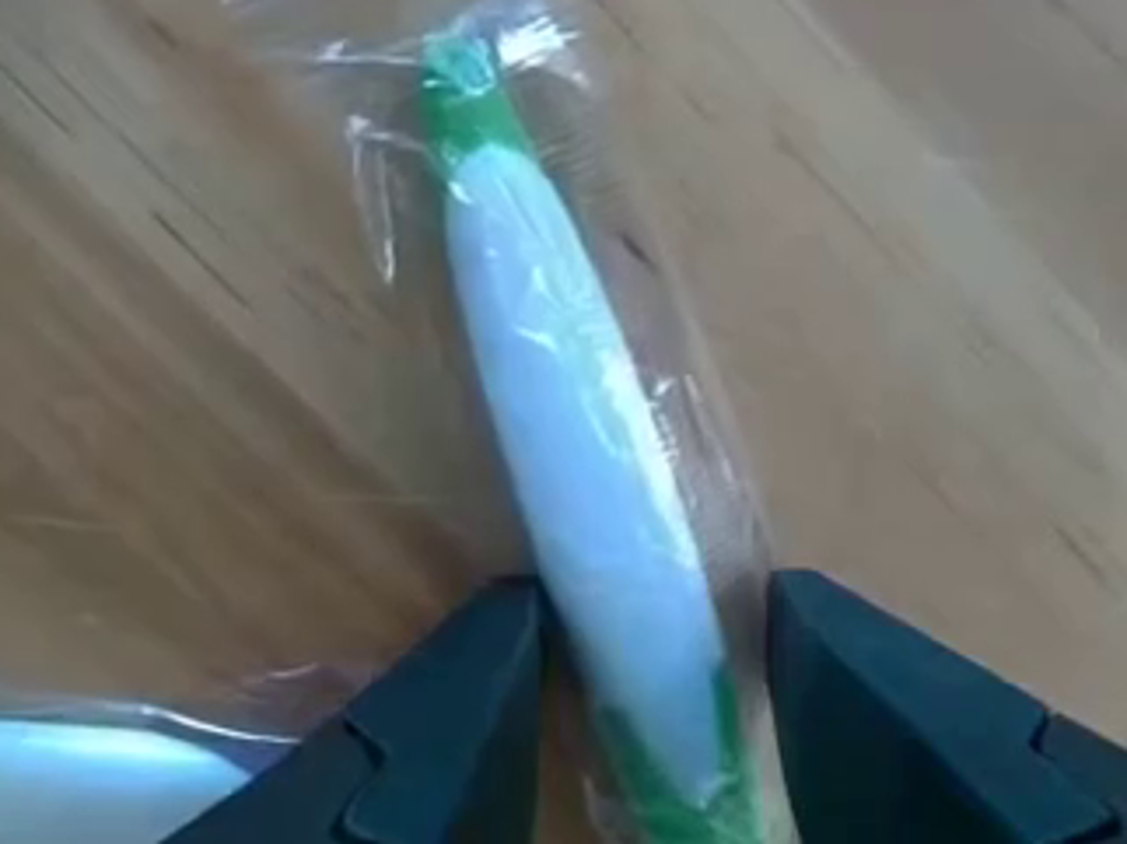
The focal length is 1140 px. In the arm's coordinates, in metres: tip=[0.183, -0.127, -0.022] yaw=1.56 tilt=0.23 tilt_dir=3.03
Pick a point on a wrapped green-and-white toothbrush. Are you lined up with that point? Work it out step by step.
Wrapped green-and-white toothbrush: at (575, 509)
Where the gripper would land: (671, 609)
Gap right in the image: about -0.009 m
Gap up in the image: about 0.012 m
Image right, in the arm's axes = (cos(yaw), sin(yaw)) = (cos(1.56), sin(1.56)) = (0.011, 1.000)
Image up, in the arm's axes = (-sin(yaw), cos(yaw)) = (-1.000, 0.011)
Move = gap right * image right + gap up * image up = -0.009 * (0.011, 1.000) + 0.012 * (-1.000, 0.011) = (-0.012, -0.009) m
Goal = tip + move = (0.183, -0.127) + (-0.012, -0.009) = (0.171, -0.136) m
Distance to move = sqrt((-0.012)^2 + (-0.009)^2) = 0.015 m
Lined up (within 0.02 m)? 0.015 < 0.02, so yes
